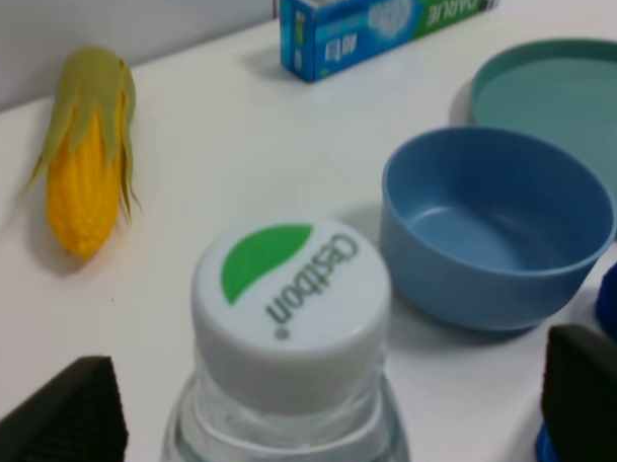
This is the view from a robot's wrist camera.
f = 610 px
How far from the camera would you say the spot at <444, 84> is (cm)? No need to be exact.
The spot at <444, 84> sits about 47 centimetres away.
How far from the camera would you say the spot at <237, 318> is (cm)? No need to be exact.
The spot at <237, 318> sits about 9 centimetres away.
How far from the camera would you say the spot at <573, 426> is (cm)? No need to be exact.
The spot at <573, 426> sits about 10 centimetres away.
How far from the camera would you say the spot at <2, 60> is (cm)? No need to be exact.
The spot at <2, 60> sits about 41 centimetres away.
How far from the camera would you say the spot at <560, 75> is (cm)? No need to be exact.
The spot at <560, 75> sits about 48 centimetres away.
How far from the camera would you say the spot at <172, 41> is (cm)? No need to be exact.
The spot at <172, 41> sits about 48 centimetres away.
